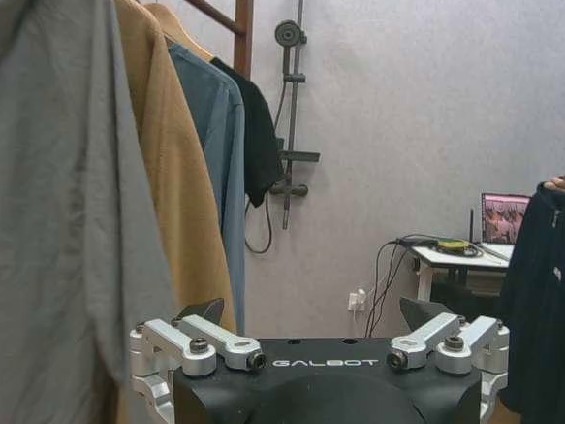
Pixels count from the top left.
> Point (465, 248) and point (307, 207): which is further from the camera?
point (307, 207)
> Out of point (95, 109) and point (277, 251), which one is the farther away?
point (277, 251)
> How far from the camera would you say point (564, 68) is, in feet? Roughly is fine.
5 ft
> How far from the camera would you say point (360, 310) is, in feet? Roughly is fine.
6 ft
